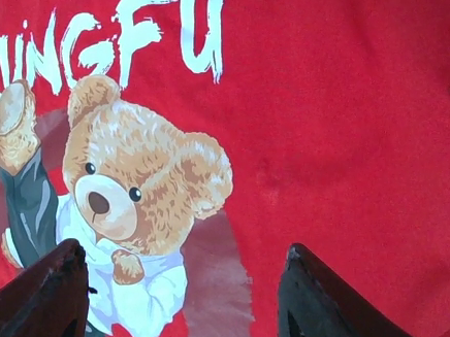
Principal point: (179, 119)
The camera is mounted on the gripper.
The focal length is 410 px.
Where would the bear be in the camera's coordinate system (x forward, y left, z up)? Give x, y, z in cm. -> (25.6, 2.4, -3.7)
